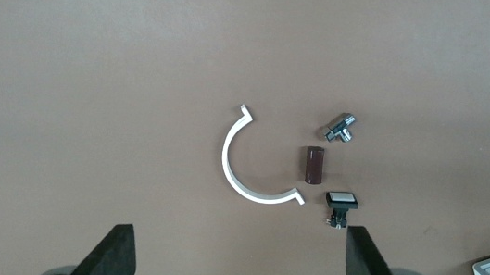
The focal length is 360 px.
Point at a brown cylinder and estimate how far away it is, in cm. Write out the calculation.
Location: (314, 157)
Endpoints: (313, 184), (315, 147)
Apparent span = √((315 - 313)² + (184 - 147)²) = 37 px
Actual span ≈ 6.4 cm
Distance from the camera = focal length × actual span / apparent span = 360 × 6.4 / 37 = 62.3 cm
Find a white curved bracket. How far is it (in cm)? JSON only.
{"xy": [294, 193], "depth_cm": 62.2}
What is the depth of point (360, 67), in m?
0.612
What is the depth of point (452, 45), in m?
0.611
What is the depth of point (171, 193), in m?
0.636
